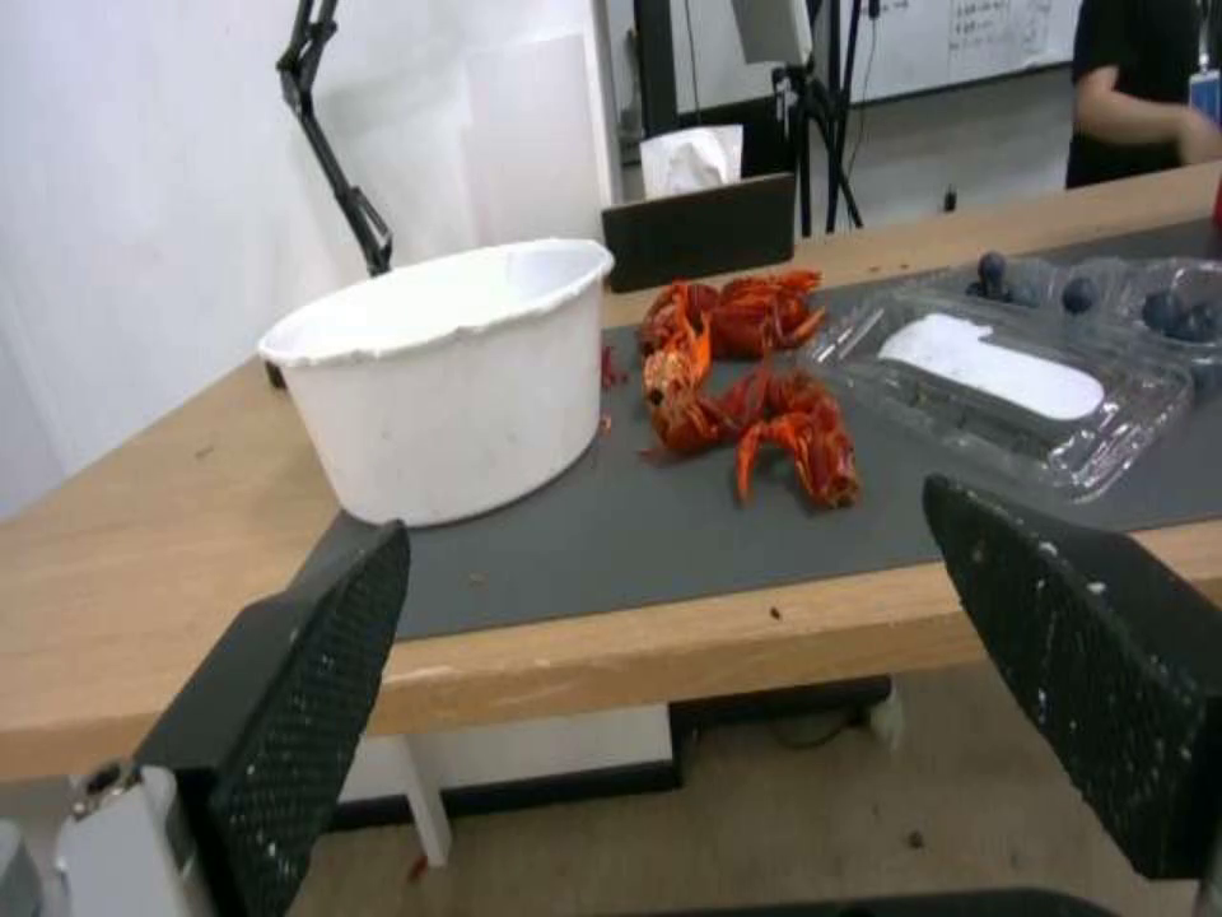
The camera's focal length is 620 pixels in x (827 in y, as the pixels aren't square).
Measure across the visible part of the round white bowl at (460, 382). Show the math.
True size ≈ 18.3 cm
Opposite edges: (311, 438), (601, 331)
Apparent size = √((601 − 311)² + (438 − 331)²) = 309 px
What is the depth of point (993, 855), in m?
0.98
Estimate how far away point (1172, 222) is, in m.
0.60
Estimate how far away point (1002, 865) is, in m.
0.96
